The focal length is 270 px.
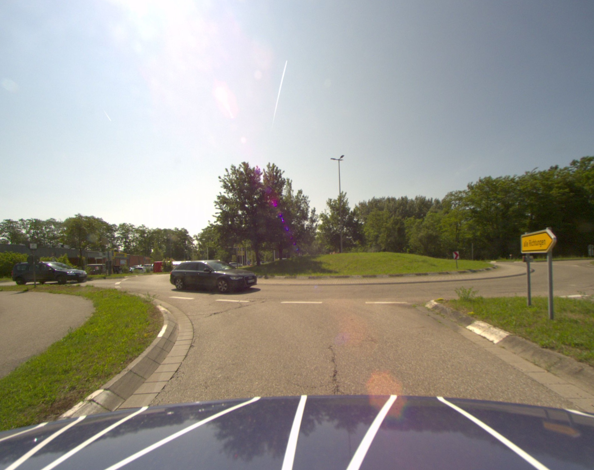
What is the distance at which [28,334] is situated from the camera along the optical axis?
6328 millimetres

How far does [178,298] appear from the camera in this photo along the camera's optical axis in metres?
11.4

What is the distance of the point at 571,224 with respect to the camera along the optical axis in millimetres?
41270

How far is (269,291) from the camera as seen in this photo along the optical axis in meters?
12.5

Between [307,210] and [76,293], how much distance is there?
86.0 ft

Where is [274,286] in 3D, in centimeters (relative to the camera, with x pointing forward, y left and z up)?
(1402, 121, -276)

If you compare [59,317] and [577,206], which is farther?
[577,206]

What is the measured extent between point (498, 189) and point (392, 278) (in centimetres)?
4093

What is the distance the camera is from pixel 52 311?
30.3 feet

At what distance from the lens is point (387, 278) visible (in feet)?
48.2

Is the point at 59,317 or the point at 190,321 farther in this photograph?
the point at 59,317

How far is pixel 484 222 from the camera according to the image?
46624 millimetres

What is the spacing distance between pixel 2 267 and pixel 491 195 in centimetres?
7328

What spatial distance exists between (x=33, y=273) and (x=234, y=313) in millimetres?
19932

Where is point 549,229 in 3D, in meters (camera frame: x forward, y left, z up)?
(40.58, -39.51, 0.85)

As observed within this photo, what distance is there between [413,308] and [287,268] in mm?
13674

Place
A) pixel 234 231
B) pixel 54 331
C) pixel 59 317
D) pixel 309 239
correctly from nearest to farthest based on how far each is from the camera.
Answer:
pixel 54 331 → pixel 59 317 → pixel 234 231 → pixel 309 239

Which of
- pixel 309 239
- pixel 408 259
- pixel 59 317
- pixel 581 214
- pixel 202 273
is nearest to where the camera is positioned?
pixel 59 317

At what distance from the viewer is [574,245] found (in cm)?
4114

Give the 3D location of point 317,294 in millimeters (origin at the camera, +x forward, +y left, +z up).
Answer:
(11563, -941, -2670)

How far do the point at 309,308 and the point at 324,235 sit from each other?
27.0 meters

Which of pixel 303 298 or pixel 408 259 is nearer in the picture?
pixel 303 298

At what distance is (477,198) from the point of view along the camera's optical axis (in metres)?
46.6
